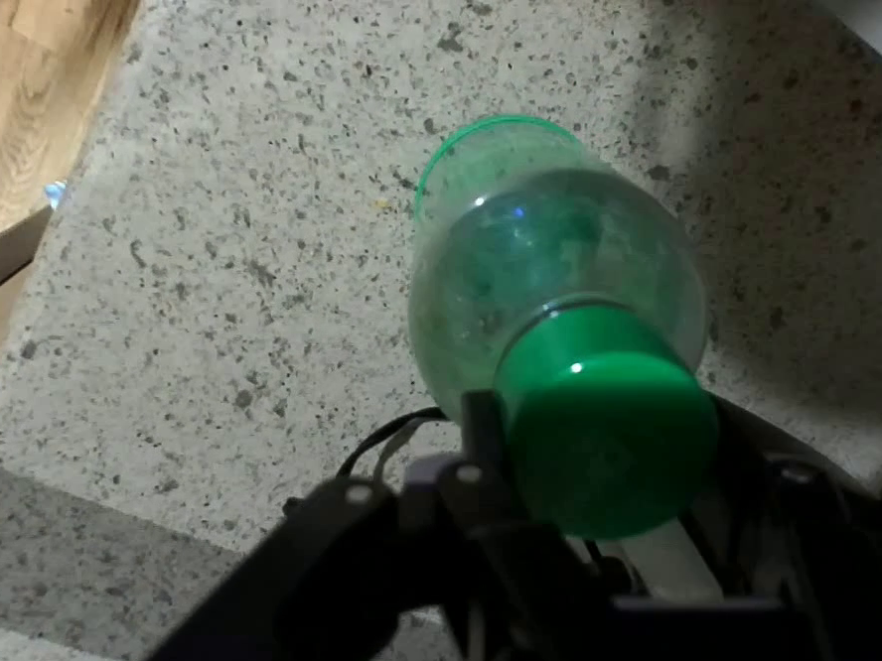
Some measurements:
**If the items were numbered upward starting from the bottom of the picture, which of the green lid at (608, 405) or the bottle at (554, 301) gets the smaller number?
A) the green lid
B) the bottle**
A

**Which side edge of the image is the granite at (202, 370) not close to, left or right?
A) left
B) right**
B

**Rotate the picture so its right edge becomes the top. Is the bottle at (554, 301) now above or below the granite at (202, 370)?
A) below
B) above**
B

